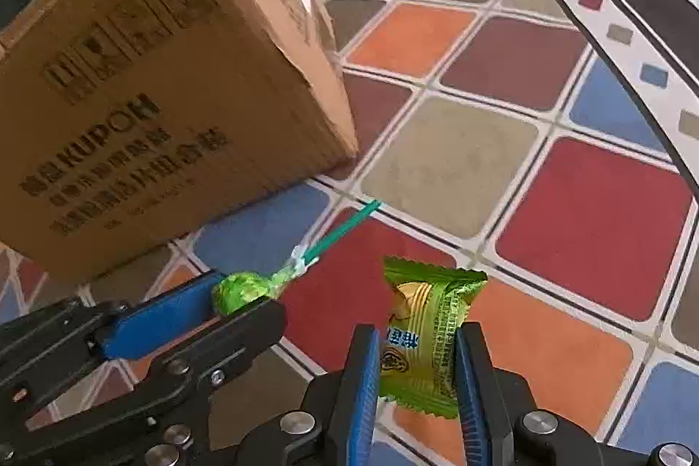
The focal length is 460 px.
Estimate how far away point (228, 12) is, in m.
0.144
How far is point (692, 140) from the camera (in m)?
0.173
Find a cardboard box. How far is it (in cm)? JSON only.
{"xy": [166, 84], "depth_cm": 15.9}
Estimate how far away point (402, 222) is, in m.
0.199
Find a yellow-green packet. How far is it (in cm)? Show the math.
Pixel: (432, 297)
Endpoints: (412, 408), (436, 265)
Size in the image = √((436 - 412)² + (408 - 265)²) = 145 px
True size ≈ 4.0 cm
Depth = focal length × true size / size in the image = 460 × 4.0 / 145 = 12.7 cm
